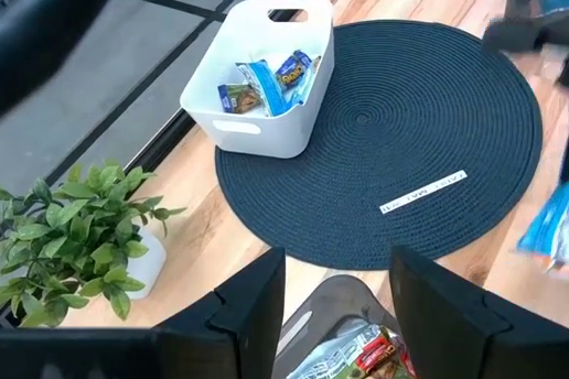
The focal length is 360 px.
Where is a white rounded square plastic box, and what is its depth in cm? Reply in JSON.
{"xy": [254, 38], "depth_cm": 49.1}
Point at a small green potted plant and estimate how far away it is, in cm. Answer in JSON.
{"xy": [73, 246], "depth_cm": 27.2}
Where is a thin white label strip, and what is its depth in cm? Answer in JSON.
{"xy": [448, 181], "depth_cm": 37.6}
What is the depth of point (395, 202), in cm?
37.6
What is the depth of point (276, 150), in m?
0.412
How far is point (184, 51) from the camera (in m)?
2.038
